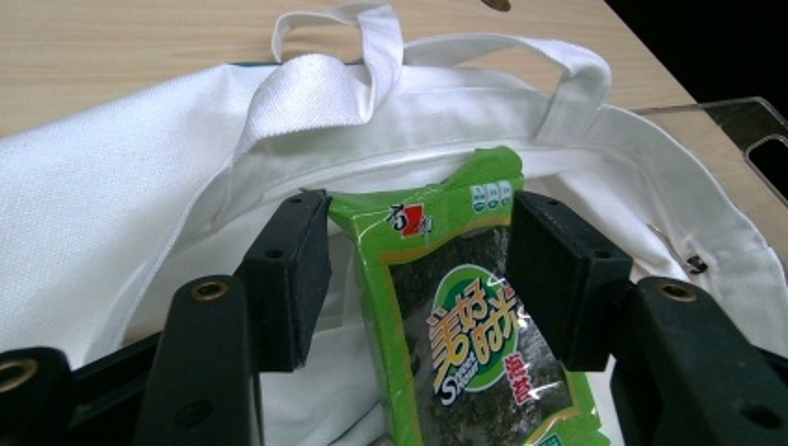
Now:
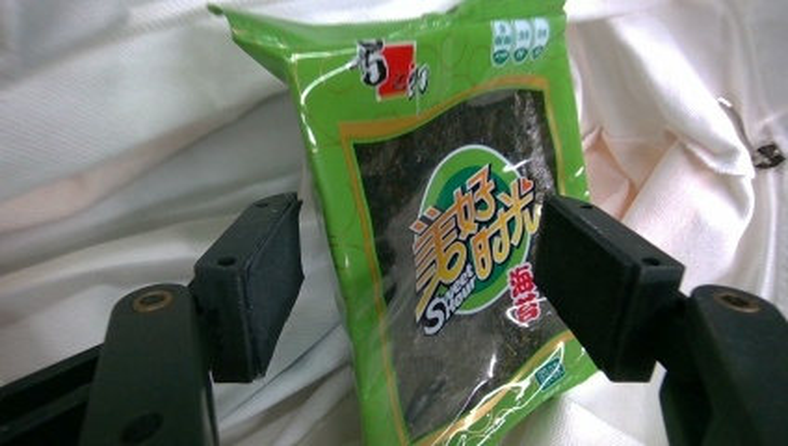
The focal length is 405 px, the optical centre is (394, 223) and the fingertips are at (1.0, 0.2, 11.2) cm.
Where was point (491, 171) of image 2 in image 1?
[482, 283]
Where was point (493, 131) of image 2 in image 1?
[480, 254]
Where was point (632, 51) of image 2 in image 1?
[579, 194]
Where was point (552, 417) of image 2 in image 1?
out of view
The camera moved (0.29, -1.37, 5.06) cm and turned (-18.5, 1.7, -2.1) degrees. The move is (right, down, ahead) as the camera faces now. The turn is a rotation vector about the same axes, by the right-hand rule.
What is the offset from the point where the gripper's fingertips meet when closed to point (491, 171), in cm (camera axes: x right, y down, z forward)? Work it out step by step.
Match in image 1: (482, 283)
Lens distortion: small
Without the rotation = (482, 283) rotated by (18.5, -1.7, 2.1) degrees = (470, 154)
Disparity in x = 470 - 491 = -21 px
Pixels from centre = 470 - 394 = 76 px
Depth = (focal length * move right - pixels from centre * move ahead) / disparity = (405 * 0.29 - 76 * 5.06) / (-21) = (117.45 - 384.56) / (-21) = -267.11 / (-21) = 12.7 cm
Right of the camera = (x - centre x) * depth / focal length = (491 - 394) * 12.7 / 405 = 3.0 cm
Down from the camera = (y - centre y) * depth / focal length = (171 - 223) * 12.7 / 405 = -1.6 cm
Offset = (right, down, depth) - fingertips = (3.0, -1.6, 12.7) - (1.0, 0.2, 11.2) = (2.0, -1.8, 1.5) cm
Between the fingers? no
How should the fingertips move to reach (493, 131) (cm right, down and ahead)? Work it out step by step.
Match in image 1: (480, 254)
Lens distortion: small
Without the rotation = (480, 254) rotated by (18.5, -1.7, 2.1) degrees = (471, 124)
Disparity in x = 471 - 493 = -22 px
Pixels from centre = 471 - 394 = 77 px
Depth = (focal length * move right - pixels from centre * move ahead) / disparity = (405 * 0.29 - 77 * 5.06) / (-22) = (117.45 - 389.62) / (-22) = -272.17 / (-22) = 12.4 cm
Right of the camera = (x - centre x) * depth / focal length = (493 - 394) * 12.4 / 405 = 3.0 cm
Down from the camera = (y - centre y) * depth / focal length = (131 - 223) * 12.4 / 405 = -2.8 cm
Offset = (right, down, depth) - fingertips = (3.0, -2.8, 12.4) - (1.0, 0.2, 11.2) = (2.0, -3.0, 1.2) cm
Between the fingers? no
